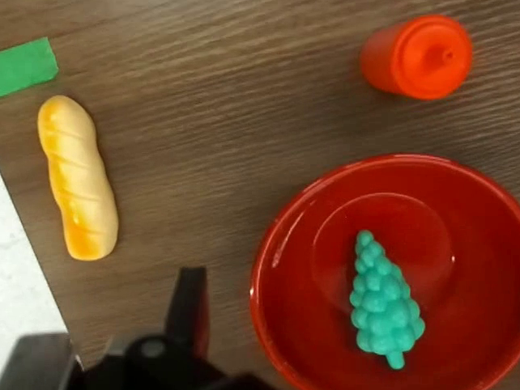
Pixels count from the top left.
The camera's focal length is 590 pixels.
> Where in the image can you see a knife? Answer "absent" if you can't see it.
absent
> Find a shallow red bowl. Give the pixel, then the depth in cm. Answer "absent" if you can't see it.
[479, 255], 36 centimeters
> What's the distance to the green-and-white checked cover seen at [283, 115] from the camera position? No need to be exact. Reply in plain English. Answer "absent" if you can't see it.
absent
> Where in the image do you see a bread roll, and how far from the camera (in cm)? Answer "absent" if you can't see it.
[78, 177], 35 centimeters
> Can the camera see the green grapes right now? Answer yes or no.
Yes.
